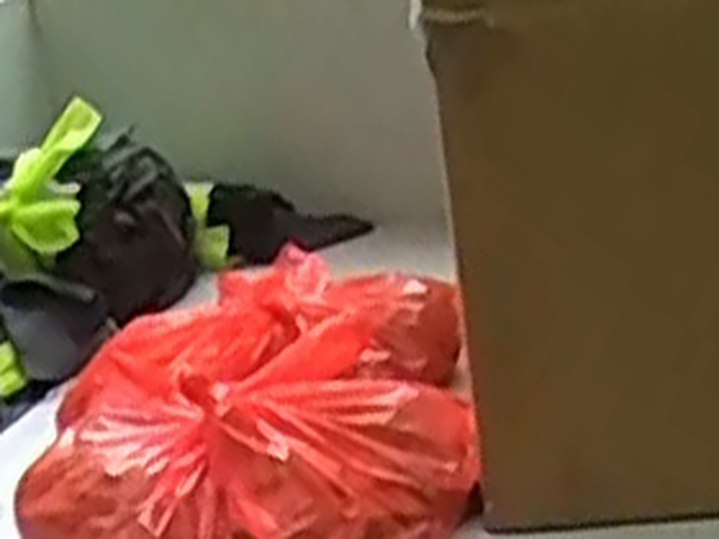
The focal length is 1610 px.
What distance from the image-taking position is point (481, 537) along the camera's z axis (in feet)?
2.98

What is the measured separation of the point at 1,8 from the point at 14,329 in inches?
12.49

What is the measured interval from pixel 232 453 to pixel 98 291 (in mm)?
390

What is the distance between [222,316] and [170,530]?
217 millimetres

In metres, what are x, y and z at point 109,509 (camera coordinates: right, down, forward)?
(-0.141, 0.136, 0.913)

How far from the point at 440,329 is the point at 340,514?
225 millimetres

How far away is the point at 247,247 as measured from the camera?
1.43 meters

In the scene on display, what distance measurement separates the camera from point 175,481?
93.0cm

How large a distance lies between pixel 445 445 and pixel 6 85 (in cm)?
62.3

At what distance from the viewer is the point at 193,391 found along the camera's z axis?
3.120 ft

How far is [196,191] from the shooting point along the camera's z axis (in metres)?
1.44

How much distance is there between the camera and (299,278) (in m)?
1.18

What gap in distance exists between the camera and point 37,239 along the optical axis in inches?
49.99

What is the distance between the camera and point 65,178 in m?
1.28

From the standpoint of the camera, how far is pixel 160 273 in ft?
4.41

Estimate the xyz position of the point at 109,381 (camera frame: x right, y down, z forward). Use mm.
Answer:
(-166, 75, 1078)

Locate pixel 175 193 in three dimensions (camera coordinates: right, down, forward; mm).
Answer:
(-154, -63, 1382)
